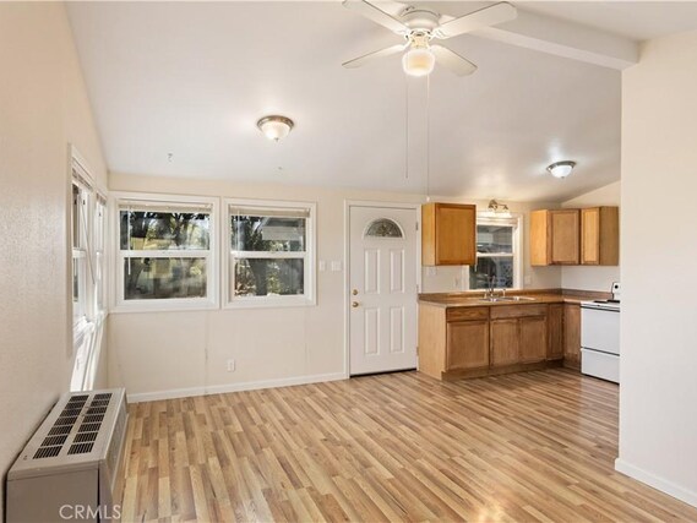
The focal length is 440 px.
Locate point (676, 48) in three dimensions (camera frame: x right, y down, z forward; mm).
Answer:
(1858, -1206, 2460)

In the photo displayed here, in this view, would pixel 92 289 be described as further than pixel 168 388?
No

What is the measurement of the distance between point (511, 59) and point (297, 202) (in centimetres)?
271

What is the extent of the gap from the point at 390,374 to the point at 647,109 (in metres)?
3.77

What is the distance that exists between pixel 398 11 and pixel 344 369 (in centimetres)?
399

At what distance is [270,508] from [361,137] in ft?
9.49

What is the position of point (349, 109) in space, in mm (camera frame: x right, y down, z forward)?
(11, -1160, 3394)

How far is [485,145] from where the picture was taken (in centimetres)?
419

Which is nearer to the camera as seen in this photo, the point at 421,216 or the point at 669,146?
the point at 669,146

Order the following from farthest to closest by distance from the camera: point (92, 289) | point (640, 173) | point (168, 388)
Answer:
point (168, 388), point (92, 289), point (640, 173)

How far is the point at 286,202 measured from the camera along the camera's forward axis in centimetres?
488

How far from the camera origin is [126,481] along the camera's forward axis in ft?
9.09

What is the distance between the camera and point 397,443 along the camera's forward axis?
3.28 metres

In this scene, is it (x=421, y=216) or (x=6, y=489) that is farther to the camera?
(x=421, y=216)

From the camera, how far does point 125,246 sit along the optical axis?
436 centimetres

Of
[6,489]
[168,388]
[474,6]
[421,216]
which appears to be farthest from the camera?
[421,216]

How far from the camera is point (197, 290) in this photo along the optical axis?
4.65 m

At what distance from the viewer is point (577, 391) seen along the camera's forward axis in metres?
4.58

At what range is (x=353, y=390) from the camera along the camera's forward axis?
15.4 feet

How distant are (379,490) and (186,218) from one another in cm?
325

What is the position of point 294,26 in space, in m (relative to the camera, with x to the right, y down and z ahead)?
(-0.30, -1.29, 2.45)

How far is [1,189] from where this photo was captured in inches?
51.8

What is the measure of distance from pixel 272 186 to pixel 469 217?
2408 millimetres
